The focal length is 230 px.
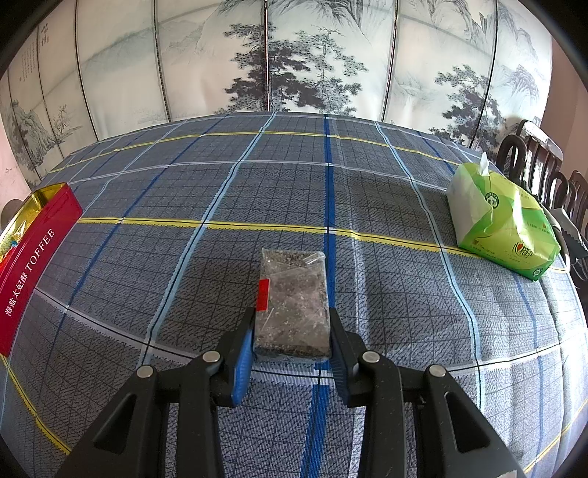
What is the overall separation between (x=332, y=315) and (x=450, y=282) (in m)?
0.11

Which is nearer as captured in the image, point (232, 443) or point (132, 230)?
point (232, 443)

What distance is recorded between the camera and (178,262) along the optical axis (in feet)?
0.51

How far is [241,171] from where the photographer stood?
237 millimetres

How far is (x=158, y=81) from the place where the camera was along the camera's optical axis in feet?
2.15

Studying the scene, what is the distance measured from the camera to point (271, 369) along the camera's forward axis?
0.357 ft

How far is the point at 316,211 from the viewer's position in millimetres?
191

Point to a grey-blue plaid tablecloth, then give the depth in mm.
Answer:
[368, 191], 214 mm

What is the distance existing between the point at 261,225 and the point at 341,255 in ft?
0.22

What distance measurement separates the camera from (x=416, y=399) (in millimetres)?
61

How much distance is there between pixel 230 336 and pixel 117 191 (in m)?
0.27

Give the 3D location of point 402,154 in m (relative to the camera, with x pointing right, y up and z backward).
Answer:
(0.173, 0.153, -0.289)

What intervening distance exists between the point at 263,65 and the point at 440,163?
2.433ft

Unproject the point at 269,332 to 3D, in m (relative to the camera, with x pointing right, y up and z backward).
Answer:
(-0.009, -0.035, -0.097)

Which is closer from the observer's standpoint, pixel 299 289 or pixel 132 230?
pixel 299 289

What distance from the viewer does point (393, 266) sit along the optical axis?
0.502 ft

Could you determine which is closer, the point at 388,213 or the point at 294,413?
the point at 294,413

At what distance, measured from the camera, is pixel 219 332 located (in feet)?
0.40

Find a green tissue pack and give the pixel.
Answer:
(504,224)

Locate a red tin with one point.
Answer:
(35, 257)
